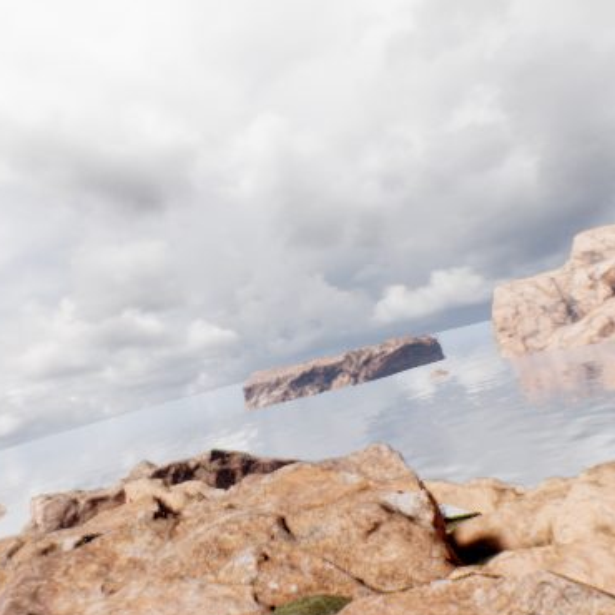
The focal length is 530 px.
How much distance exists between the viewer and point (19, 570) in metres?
54.1

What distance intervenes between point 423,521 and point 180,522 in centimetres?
2879

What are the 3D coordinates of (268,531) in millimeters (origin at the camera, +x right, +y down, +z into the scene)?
(-3754, 19152, 45475)

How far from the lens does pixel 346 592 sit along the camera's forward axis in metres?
35.5

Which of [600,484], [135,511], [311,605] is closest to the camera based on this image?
[311,605]

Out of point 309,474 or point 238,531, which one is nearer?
point 238,531

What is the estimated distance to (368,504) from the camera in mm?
45332

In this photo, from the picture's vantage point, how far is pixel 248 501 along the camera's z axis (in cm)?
5870

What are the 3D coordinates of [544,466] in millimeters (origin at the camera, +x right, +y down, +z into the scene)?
(33407, 23410, 83019)

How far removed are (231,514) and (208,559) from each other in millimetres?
11932

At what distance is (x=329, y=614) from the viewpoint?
30.8 meters

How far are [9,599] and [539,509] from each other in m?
45.7

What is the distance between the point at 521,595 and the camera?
23.4 m

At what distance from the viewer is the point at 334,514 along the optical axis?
46028 mm

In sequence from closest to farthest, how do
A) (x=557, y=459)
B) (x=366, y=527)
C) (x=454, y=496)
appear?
1. (x=366, y=527)
2. (x=454, y=496)
3. (x=557, y=459)

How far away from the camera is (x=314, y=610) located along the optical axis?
31.7m

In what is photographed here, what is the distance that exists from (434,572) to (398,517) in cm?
532

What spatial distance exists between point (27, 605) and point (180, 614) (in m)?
16.9

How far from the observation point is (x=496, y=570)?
3024 centimetres

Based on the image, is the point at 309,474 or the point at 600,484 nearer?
the point at 600,484

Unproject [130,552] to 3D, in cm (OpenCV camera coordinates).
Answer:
(-1823, 2495, 5231)

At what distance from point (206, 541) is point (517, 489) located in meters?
41.8
